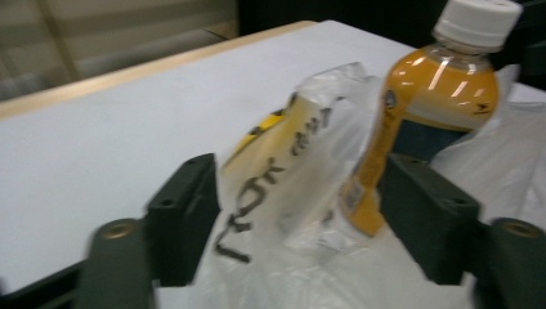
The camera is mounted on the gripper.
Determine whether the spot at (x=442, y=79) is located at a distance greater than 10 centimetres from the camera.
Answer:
Yes
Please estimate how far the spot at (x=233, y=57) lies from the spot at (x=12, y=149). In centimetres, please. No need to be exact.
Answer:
30 centimetres
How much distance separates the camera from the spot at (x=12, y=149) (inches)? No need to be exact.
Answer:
10 inches
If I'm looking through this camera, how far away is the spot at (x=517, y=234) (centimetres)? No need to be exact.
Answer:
6 centimetres
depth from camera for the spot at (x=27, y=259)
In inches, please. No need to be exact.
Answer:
8 inches
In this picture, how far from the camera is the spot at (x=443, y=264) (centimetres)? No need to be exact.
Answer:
7 centimetres
